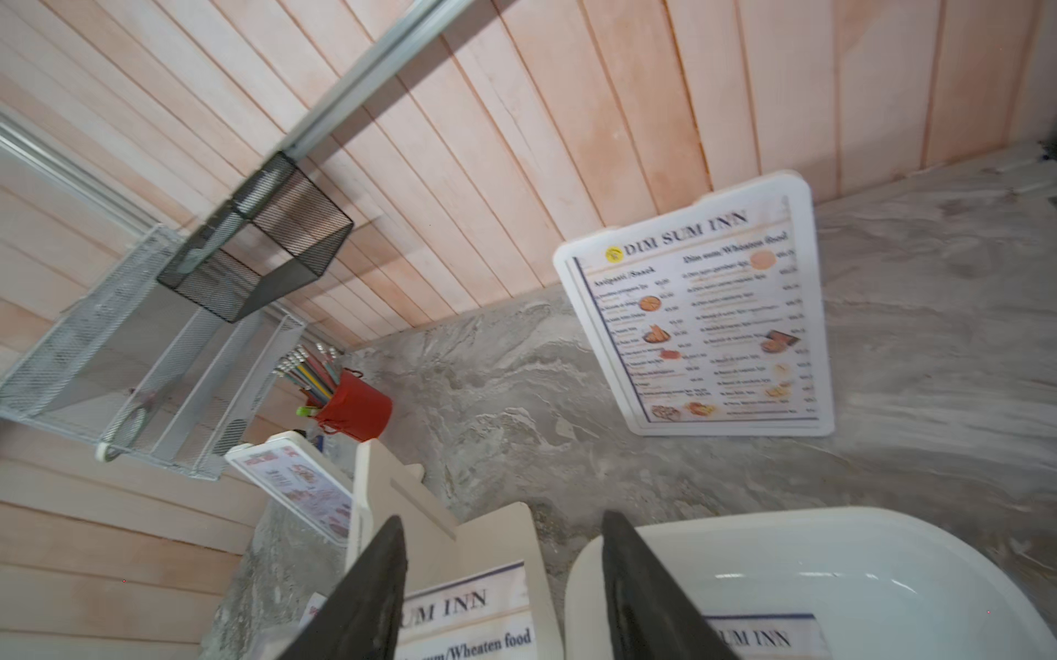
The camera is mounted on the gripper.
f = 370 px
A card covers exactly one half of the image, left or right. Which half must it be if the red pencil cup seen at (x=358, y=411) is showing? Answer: right
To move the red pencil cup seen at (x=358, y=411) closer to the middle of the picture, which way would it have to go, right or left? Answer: right
